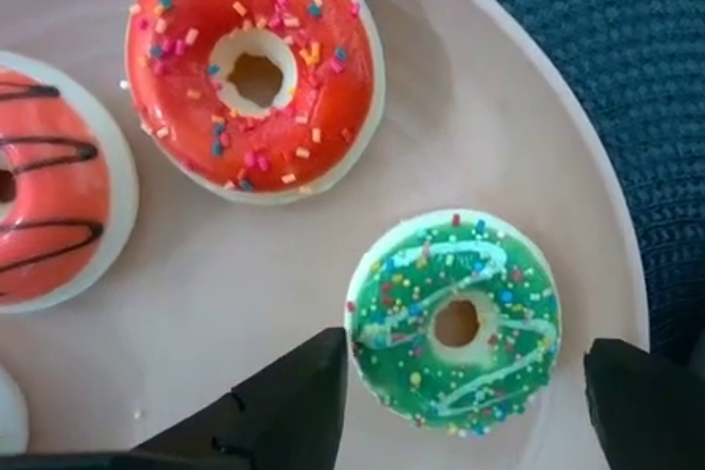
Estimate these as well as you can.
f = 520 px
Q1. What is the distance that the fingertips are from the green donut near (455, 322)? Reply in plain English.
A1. The green donut near (455, 322) is located 1.3 centimeters from the end effector's fingertips.

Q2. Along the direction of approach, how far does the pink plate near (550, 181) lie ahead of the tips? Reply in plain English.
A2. The remaining forward travel before the fingers are even with the pink plate near (550, 181) is 1.5 centimeters.

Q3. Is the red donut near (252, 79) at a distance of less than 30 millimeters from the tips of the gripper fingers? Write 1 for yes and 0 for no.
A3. 0

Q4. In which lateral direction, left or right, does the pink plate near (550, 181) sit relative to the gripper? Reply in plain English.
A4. In this image, the pink plate near (550, 181) sits on the gripper's right.

